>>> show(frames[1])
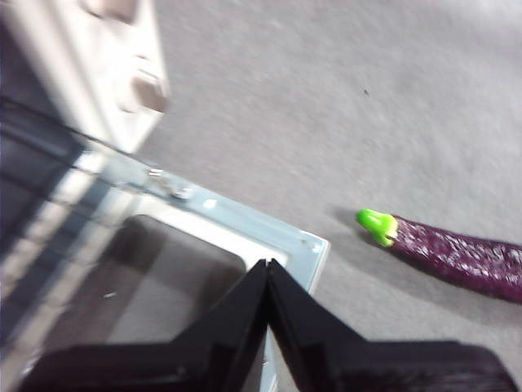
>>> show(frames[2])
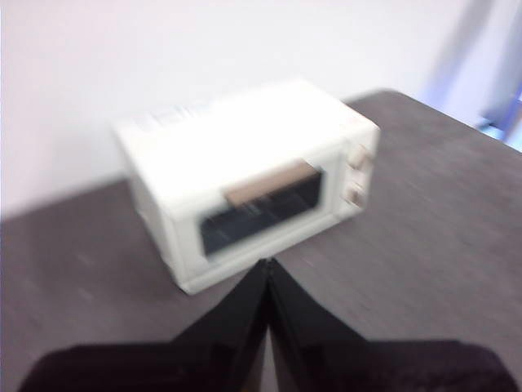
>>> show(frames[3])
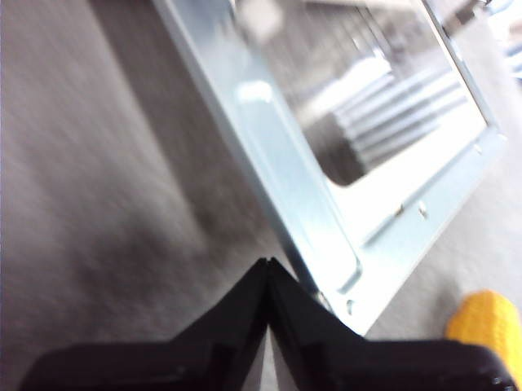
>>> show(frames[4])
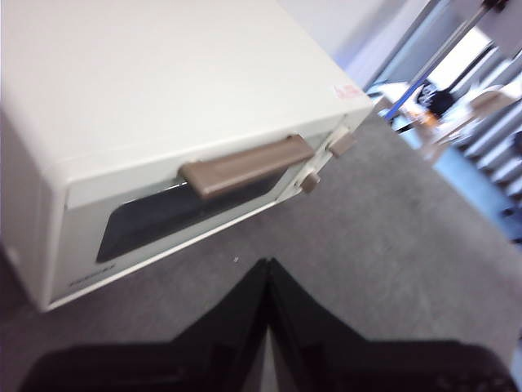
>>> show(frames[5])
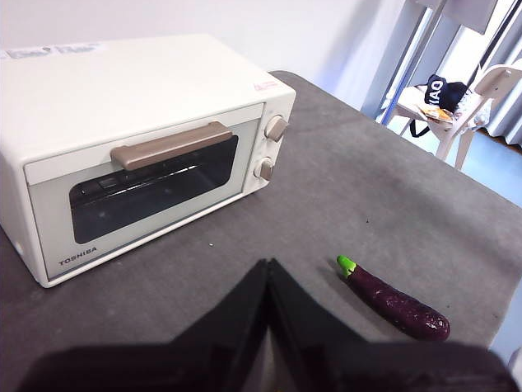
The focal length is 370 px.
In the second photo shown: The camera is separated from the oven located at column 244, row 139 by 21.8 inches.
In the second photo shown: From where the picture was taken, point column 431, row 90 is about 51.1 inches away.
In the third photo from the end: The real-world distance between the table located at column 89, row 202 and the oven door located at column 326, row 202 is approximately 3.2 inches.
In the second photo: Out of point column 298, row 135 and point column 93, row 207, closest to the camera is point column 298, row 135.
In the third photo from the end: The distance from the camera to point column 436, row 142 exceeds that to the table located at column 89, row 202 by 3.4 inches.
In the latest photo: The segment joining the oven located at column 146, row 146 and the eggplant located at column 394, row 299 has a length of 14.7 inches.
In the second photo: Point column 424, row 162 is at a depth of 33.9 inches.
